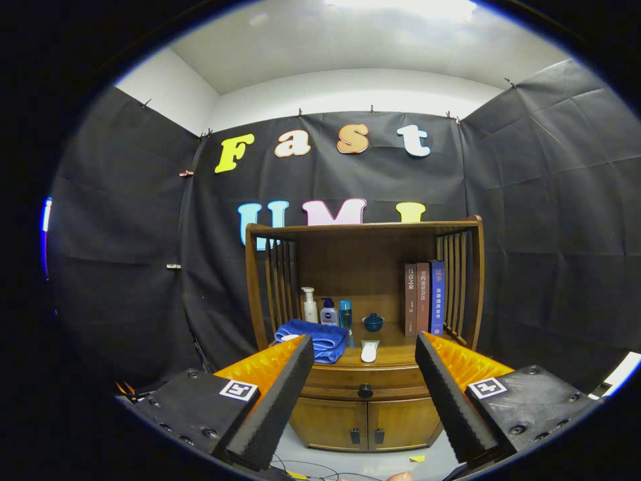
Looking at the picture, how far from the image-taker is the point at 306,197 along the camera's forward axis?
120.7cm

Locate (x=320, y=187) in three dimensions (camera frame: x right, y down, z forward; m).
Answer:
(-0.010, -0.341, 1.202)

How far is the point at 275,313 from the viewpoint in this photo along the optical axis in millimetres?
621

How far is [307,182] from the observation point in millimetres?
1218

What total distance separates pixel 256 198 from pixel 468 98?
6.283ft

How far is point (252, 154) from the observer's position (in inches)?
51.47

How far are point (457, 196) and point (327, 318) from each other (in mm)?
1028

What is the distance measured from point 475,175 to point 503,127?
0.404 metres

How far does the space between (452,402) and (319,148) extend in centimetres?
138.4

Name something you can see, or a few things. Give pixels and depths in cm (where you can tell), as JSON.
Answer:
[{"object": "tabletop", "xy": [392, 357], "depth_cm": 45.9}, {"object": "cabinet", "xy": [366, 417]}]

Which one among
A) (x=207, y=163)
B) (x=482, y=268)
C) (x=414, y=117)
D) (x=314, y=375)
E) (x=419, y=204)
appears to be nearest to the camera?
(x=482, y=268)

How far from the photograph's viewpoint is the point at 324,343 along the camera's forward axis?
19.59 inches

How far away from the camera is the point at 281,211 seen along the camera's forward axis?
121.8cm

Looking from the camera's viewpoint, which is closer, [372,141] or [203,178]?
[372,141]

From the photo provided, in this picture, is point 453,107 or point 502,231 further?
point 453,107

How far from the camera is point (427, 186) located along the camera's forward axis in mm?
1090

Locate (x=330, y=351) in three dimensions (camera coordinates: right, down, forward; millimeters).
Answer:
(11, 312, 478)

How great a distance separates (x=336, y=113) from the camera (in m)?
1.273
